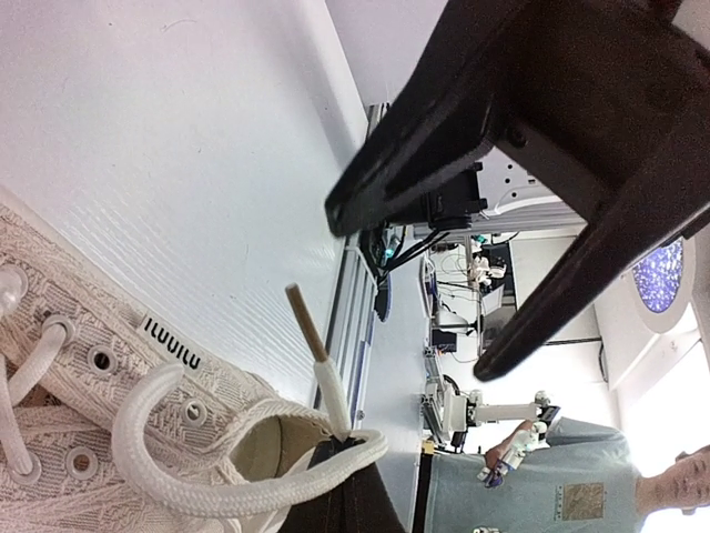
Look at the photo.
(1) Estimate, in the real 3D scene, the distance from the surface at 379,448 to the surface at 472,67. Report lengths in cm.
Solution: About 9.3 centimeters.
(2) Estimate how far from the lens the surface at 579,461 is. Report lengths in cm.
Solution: That's 71.8 centimeters.
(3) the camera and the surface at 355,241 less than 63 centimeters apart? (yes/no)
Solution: yes
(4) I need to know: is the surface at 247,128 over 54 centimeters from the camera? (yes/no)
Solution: no
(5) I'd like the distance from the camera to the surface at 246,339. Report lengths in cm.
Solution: Looks like 23.8 centimeters.
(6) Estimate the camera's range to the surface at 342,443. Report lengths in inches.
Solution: Roughly 3.4 inches from the viewpoint.
